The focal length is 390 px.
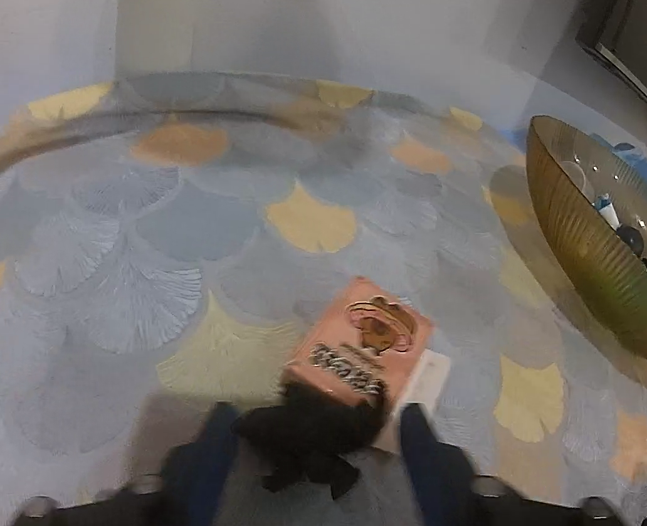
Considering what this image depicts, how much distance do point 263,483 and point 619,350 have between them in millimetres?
244

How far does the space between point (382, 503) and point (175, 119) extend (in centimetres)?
21.9

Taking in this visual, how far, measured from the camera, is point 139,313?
137 millimetres

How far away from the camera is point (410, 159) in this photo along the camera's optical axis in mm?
285

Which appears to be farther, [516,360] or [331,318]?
[516,360]

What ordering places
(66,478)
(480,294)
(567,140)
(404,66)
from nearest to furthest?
(66,478), (480,294), (567,140), (404,66)

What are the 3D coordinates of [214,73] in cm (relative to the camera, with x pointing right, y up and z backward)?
(-6.3, 11.4, -20.3)

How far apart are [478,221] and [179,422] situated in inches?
8.80

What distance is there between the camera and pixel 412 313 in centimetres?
15.2

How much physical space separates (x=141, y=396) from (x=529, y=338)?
191 mm

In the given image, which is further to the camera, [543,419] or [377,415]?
[543,419]

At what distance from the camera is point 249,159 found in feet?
0.681

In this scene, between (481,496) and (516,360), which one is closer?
(481,496)

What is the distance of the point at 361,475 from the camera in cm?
12.0

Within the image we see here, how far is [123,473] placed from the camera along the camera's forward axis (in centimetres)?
9.9

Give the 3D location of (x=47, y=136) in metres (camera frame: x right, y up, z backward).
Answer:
(-0.150, 0.076, -0.165)

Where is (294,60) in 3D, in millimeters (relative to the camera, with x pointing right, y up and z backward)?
(-23, 174, -296)

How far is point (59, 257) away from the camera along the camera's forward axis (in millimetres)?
139

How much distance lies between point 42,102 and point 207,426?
19.8 centimetres

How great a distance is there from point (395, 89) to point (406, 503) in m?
0.352

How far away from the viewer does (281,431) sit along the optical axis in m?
0.108

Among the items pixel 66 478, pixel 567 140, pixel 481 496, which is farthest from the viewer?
pixel 567 140

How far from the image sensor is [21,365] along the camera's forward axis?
11.0cm
